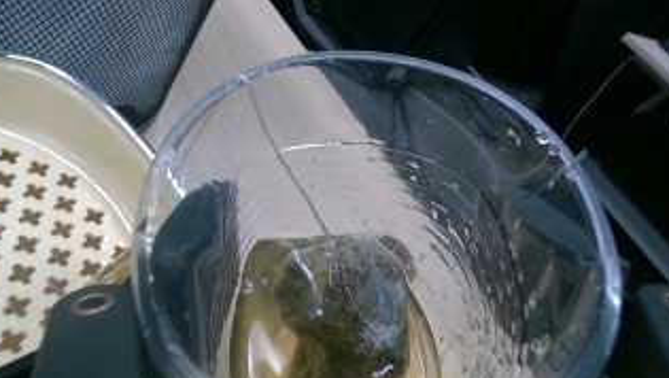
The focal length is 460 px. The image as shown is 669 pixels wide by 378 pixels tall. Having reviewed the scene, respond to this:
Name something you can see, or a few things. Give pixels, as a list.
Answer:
- cup (376,249)
- wet tea bag (345,298)

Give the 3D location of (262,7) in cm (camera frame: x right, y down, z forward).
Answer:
(-8.7, -21.9, 55.0)

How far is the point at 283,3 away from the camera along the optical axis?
1.770 metres

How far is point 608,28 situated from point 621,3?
3.65 inches

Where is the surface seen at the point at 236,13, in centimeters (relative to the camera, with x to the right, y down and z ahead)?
(-11.0, -19.7, 51.2)

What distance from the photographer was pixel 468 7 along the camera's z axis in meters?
1.643

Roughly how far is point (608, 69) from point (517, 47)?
1.297 feet

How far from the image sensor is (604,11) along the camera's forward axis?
1.719m

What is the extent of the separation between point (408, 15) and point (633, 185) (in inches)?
40.69

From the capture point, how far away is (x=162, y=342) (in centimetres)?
6.5

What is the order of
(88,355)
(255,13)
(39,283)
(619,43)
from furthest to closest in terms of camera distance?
(619,43) → (255,13) → (39,283) → (88,355)

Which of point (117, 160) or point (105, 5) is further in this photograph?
point (105, 5)

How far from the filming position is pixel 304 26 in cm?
183.3

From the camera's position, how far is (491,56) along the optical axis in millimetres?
2181

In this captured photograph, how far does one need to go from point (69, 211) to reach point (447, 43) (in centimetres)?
183.4

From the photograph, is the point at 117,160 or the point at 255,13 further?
the point at 255,13

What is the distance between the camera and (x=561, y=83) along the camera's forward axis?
6.337 ft

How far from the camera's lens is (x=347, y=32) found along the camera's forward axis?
179.2 cm
